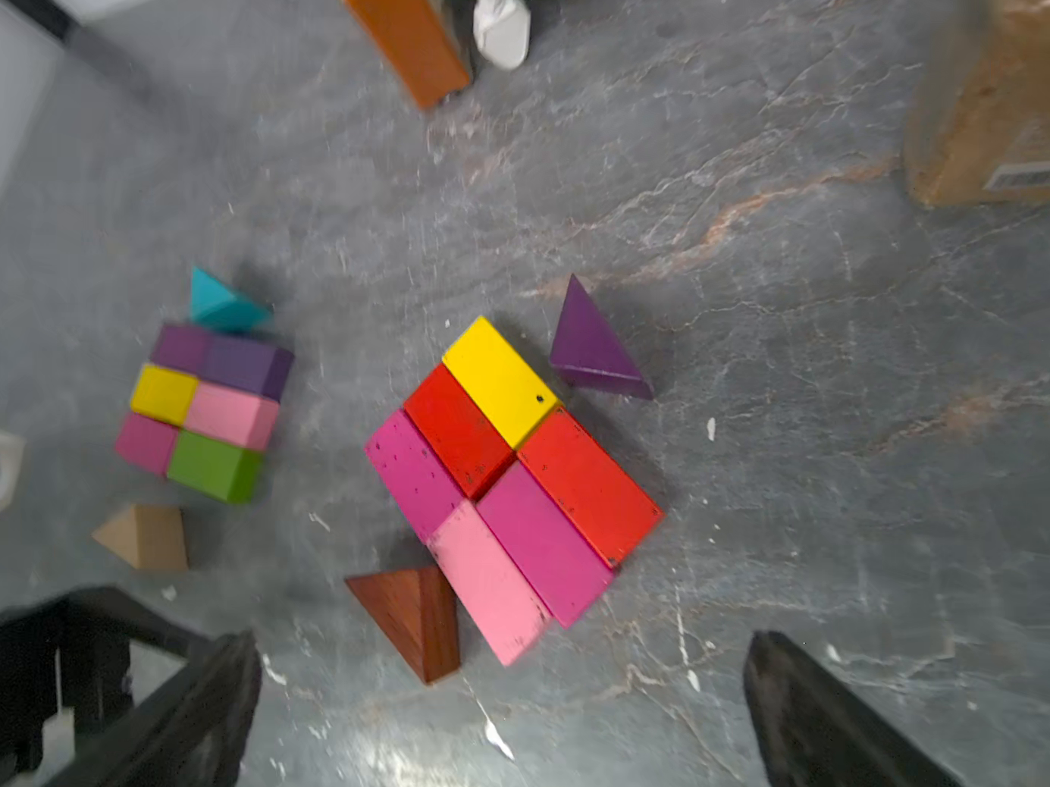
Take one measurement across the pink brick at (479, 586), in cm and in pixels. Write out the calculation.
Real span ≈ 2.8 cm
Edges: (460, 600), (514, 564)
Span in the image = √((514 - 460)² + (600 - 564)²) = 65 px
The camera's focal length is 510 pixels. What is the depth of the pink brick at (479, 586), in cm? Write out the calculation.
Distance = focal length × real span / span in the image = 510 × 2.8 / 65 = 22.0 cm
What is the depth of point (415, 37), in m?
0.29
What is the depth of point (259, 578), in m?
0.29
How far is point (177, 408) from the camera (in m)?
0.33
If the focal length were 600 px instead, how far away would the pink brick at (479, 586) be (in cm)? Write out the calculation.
Distance = focal length × real span / span in the image = 600 × 2.8 / 65 = 25.8 cm
